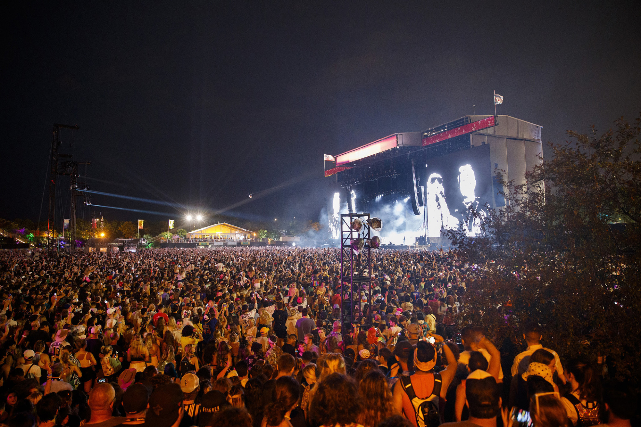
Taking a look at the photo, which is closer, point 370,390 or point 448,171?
point 370,390

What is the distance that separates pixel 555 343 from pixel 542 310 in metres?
0.56

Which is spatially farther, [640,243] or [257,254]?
[257,254]

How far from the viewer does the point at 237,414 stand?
2211 mm

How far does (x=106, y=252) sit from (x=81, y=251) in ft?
21.5

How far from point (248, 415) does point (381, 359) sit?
10.4 feet

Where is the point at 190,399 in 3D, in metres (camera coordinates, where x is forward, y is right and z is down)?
(3.26, -1.18, 1.68)

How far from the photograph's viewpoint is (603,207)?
15.4ft

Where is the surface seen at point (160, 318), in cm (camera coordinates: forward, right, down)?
(677, -300, 198)

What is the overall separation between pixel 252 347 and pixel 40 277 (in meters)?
12.9

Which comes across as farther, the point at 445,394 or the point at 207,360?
the point at 207,360

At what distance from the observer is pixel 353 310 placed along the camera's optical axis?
340 inches

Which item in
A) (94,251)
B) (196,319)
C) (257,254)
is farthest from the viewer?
(94,251)

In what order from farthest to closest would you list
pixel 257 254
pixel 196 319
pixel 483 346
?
pixel 257 254
pixel 196 319
pixel 483 346

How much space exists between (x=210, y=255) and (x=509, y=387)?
28648 millimetres

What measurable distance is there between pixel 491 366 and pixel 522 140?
4031 cm

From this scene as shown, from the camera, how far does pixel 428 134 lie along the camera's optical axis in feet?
134

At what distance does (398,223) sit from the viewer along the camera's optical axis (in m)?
47.3

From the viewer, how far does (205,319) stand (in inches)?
295

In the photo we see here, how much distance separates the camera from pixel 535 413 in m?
2.43

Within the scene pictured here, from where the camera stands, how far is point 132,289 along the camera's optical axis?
1150cm

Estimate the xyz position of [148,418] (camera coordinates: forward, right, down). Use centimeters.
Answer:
(268, -128, 153)

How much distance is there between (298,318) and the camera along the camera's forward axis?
753 cm
